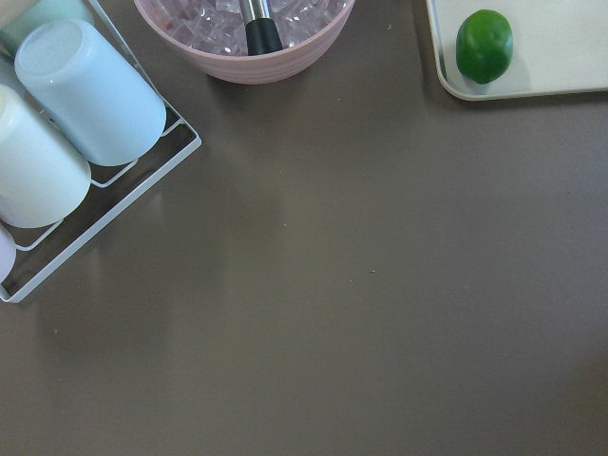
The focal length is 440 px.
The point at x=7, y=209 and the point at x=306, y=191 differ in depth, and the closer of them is the point at x=7, y=209.
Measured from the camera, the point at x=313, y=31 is 38.3 centimetres away.
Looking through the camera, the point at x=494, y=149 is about 42.3 centimetres away.
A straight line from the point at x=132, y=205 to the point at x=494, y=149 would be 35.0 centimetres long.
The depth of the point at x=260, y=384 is 38.0 centimetres.
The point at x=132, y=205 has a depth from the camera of 42.1 centimetres.
